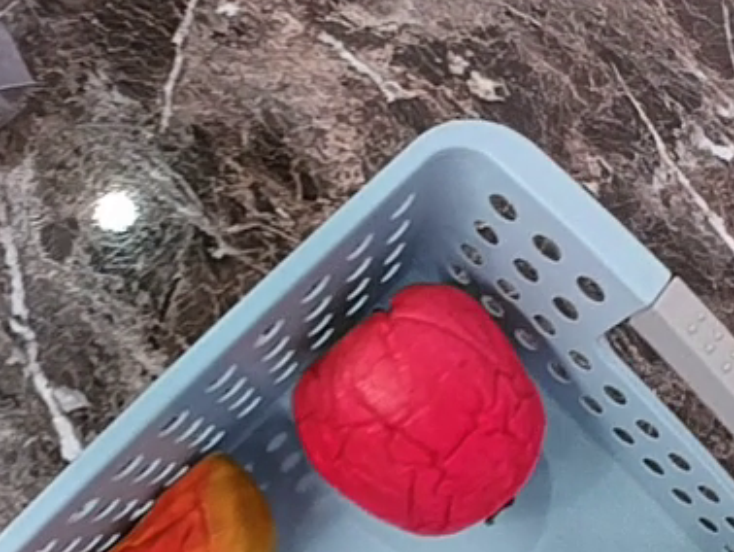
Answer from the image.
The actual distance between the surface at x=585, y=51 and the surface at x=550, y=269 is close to 145 mm.
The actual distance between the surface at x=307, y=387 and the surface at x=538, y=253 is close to 69 mm.
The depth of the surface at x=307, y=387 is 171 mm.
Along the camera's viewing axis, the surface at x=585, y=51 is 265 mm out.
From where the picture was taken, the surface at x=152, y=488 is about 169 mm away.
